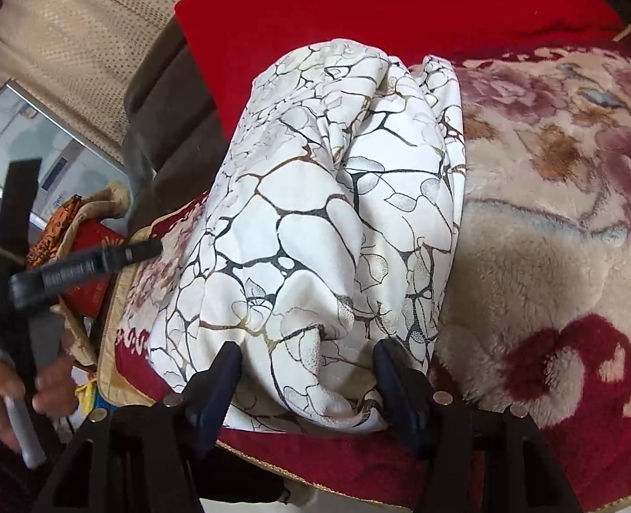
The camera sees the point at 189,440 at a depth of 5.9 cm.
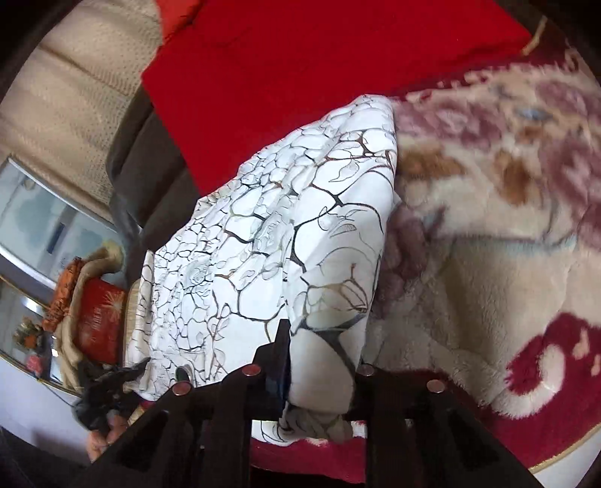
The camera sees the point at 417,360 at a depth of 11.5 cm.
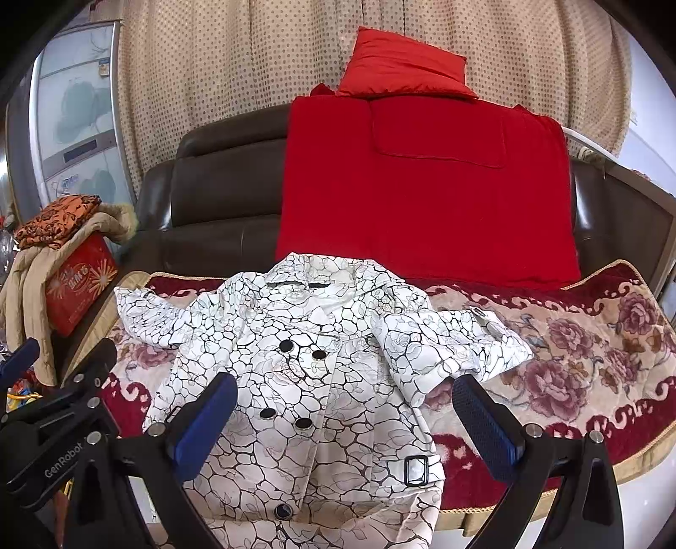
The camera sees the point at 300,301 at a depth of 53.7 cm.
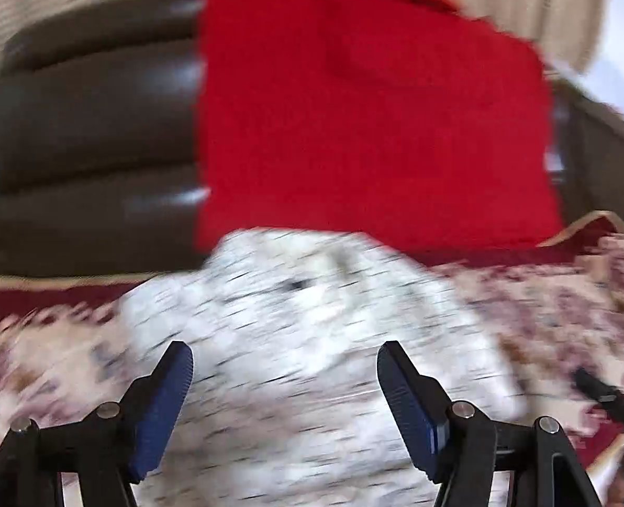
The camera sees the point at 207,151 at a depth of 49.4 cm.
